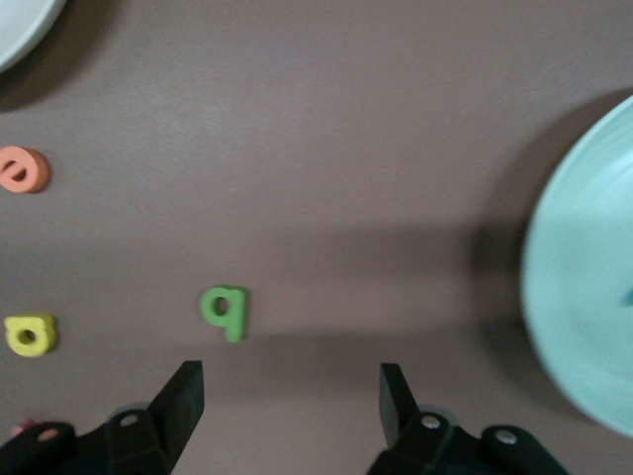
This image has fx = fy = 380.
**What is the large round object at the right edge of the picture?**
It is a pale teal plate, partly out of view.

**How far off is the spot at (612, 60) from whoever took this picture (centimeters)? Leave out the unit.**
20.0

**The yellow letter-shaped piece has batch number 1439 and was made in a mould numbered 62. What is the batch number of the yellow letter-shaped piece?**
1439

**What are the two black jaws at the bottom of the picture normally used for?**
Gripping and picking up objects

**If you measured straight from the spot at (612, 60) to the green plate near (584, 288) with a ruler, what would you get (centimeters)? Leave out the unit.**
12.2

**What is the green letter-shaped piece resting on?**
The green letter-shaped piece is resting on a plain grey-brown surface.

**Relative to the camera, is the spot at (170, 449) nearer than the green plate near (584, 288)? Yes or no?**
Yes

